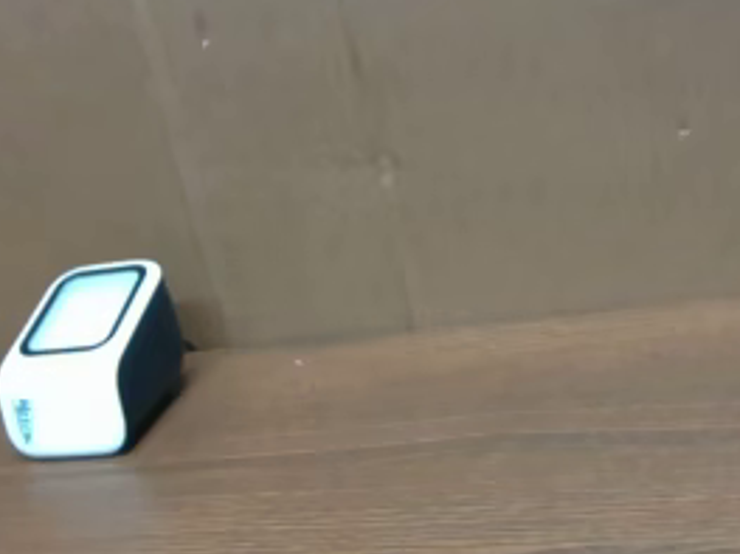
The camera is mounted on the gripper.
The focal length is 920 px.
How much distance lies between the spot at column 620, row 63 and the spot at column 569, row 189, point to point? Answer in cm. 8.4 centimeters
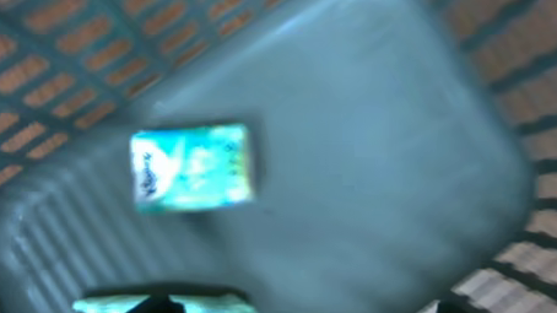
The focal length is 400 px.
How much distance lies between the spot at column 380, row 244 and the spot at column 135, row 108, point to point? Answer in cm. 19.8 centimeters
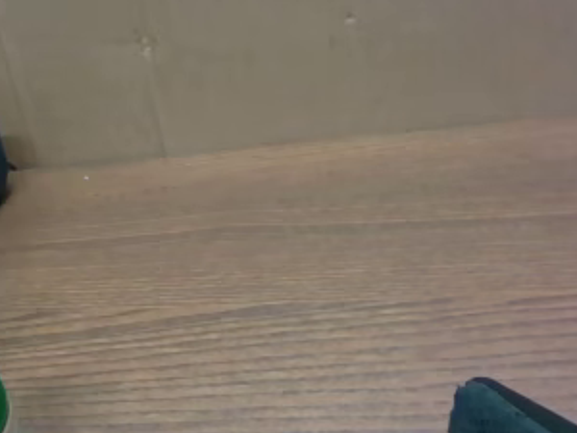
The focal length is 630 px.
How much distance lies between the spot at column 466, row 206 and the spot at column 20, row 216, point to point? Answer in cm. 38.6 centimeters
